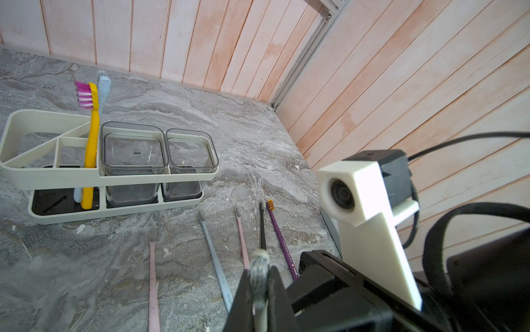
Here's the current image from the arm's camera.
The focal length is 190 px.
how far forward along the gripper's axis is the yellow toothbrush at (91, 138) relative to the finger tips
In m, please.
About 0.135 m
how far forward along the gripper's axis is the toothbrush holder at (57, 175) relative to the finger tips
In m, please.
About 0.107 m
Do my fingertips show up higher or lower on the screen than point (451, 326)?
Higher
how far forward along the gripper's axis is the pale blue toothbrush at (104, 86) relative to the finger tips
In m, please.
About 0.140 m
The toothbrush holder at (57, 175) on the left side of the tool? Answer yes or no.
Yes
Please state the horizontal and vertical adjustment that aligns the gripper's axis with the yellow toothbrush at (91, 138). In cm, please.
18.5 cm left and 2.5 cm up
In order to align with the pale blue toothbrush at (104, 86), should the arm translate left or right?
Left
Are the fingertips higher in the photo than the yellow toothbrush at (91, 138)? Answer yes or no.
No
